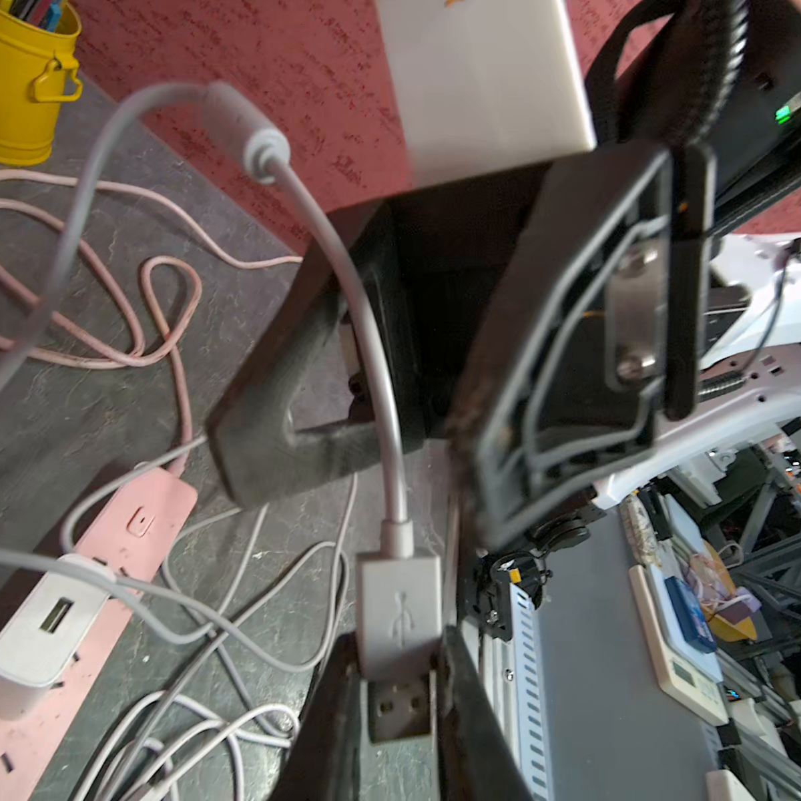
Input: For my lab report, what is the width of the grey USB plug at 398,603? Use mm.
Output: 15
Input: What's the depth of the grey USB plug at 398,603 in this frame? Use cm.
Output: 8.8
